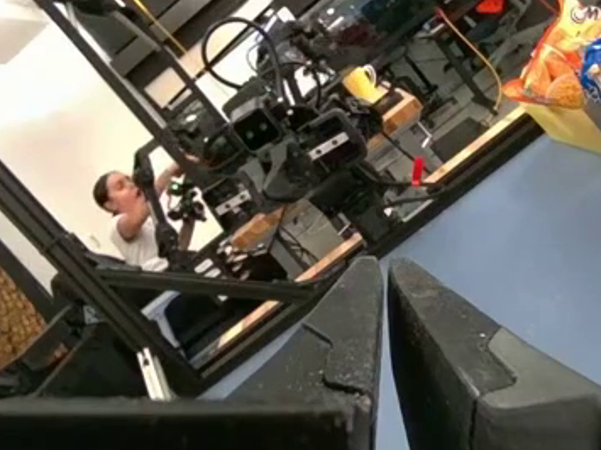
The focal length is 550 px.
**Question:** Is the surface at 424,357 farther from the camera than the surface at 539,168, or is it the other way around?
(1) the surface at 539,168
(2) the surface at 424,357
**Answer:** 1

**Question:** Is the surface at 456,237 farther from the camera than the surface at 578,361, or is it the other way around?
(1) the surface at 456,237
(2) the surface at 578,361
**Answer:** 1

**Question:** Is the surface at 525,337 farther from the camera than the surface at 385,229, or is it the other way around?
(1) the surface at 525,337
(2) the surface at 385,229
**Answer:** 2

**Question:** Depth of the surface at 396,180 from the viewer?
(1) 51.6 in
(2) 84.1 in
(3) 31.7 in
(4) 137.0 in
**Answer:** 3

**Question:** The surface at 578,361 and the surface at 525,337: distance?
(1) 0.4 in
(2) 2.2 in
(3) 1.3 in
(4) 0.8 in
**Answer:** 2

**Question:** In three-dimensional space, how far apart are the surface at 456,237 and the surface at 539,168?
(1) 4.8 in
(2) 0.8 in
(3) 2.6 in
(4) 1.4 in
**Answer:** 1

